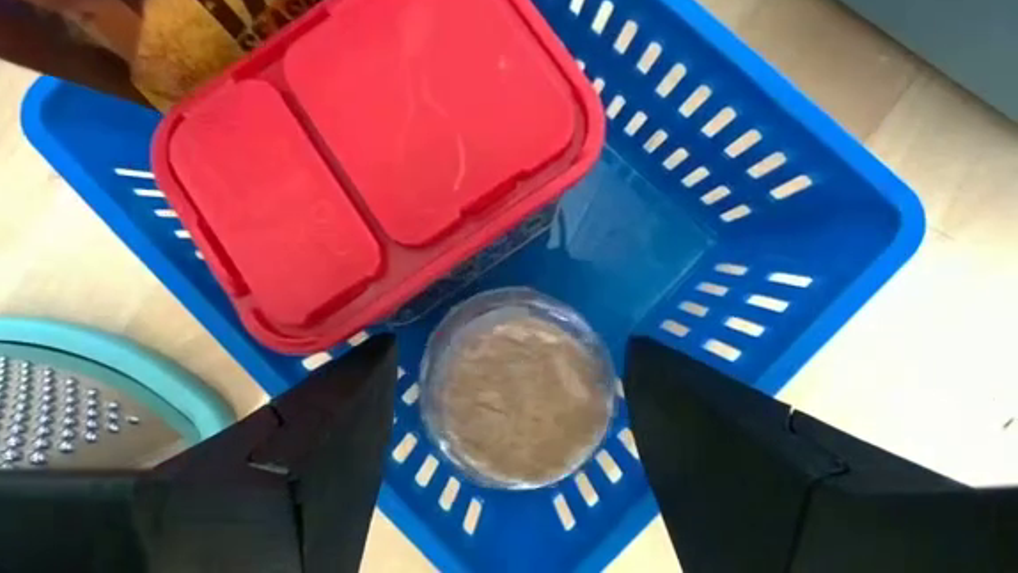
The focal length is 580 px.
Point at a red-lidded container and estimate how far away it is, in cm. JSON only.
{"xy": [401, 126], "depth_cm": 8.9}
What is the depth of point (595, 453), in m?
0.104
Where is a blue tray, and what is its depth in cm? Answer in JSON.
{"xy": [736, 227], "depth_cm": 15.3}
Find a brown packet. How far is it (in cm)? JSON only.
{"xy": [125, 13], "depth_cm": 8.6}
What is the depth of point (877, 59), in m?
0.162
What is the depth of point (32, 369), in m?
0.156
